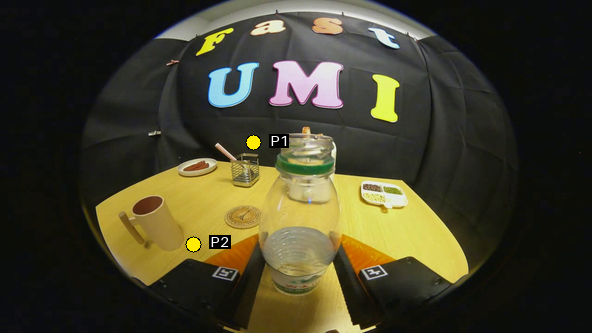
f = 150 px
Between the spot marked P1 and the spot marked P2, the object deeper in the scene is the spot marked P1.
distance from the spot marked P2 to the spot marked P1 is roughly 61.0 cm
